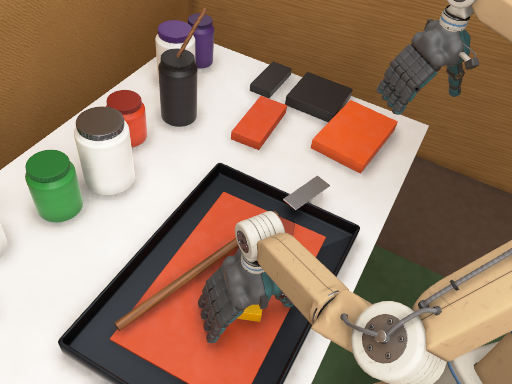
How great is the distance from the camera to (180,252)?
1.188 m

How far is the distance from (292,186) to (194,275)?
0.434m

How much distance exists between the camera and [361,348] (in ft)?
2.016

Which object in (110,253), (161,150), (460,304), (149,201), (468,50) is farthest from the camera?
(161,150)

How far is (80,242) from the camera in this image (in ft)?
3.937

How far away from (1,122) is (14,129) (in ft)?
0.259

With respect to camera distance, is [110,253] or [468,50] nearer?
[468,50]

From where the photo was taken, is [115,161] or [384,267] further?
[384,267]

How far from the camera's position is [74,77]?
217.9 cm

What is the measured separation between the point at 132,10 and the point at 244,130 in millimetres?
1235

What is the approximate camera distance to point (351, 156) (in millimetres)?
1459

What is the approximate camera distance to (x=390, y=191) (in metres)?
1.430

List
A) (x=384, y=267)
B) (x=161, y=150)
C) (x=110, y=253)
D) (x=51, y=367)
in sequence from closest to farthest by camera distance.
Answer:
(x=51, y=367) → (x=110, y=253) → (x=161, y=150) → (x=384, y=267)

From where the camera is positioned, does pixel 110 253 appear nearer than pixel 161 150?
Yes

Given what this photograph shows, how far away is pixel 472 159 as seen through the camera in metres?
2.570

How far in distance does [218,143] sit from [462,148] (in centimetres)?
161.5

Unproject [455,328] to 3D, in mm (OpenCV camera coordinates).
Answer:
(233, 159, 560)

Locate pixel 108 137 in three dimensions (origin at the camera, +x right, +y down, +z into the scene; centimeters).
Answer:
(-36.2, -13.4, 117.8)

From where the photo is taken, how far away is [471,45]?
2207 mm

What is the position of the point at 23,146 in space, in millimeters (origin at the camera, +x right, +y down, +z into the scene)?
(-1005, -197, 2074)

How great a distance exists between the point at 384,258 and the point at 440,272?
0.261 metres

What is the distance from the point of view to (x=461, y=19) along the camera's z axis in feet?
3.419

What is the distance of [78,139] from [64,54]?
106.3 cm
